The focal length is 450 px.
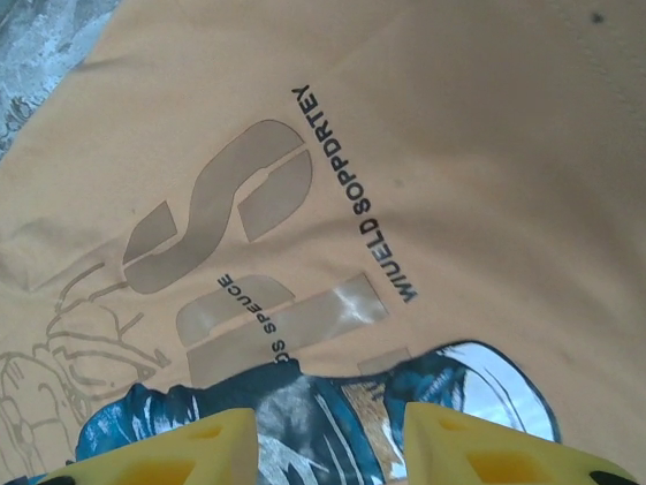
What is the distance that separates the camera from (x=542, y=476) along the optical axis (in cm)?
6.4

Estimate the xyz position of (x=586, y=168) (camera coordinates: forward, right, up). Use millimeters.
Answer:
(122, 72, 20)

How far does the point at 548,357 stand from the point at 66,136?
0.219 meters

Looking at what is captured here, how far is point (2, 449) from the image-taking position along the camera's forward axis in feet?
0.965

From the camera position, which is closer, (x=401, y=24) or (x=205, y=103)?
(x=401, y=24)

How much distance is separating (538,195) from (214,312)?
128 millimetres

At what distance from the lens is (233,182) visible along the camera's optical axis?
17.2 centimetres

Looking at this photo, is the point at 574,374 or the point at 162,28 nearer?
the point at 574,374

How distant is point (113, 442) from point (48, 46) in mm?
199

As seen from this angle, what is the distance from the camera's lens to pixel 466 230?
0.136 meters

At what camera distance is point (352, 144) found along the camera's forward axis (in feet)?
0.486

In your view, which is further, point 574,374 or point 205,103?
point 205,103

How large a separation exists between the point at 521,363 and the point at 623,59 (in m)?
0.088

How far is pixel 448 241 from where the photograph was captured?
5.47 inches

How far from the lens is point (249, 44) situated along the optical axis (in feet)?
0.527

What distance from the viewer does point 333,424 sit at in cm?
16.5

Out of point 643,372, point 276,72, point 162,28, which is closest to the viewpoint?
point 643,372

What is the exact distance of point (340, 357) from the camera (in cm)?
16.1

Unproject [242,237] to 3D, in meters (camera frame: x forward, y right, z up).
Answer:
(0.174, -0.031, 0.002)

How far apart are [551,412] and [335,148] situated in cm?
10.7

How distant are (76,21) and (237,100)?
0.099 metres

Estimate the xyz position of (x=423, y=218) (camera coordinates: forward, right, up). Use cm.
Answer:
(14.1, 3.1, 0.7)

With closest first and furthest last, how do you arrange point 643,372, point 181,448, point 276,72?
point 181,448 < point 643,372 < point 276,72
